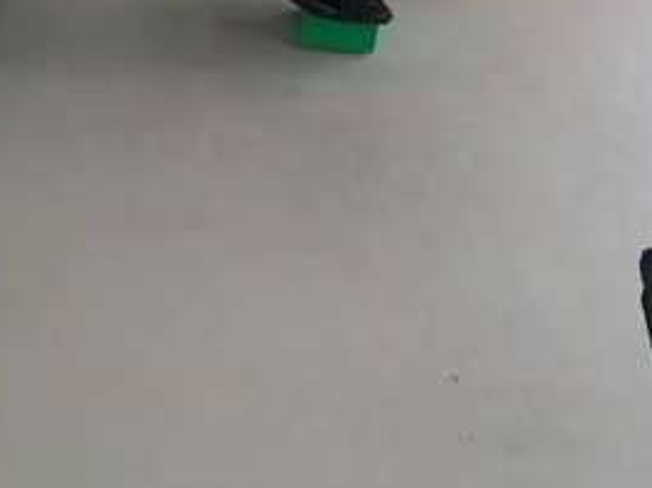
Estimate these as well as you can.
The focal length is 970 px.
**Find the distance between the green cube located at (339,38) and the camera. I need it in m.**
0.375

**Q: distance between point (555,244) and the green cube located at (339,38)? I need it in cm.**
11.9

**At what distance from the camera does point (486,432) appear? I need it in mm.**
262

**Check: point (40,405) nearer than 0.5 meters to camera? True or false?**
True

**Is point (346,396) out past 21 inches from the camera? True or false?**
False

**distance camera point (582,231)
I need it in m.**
0.325

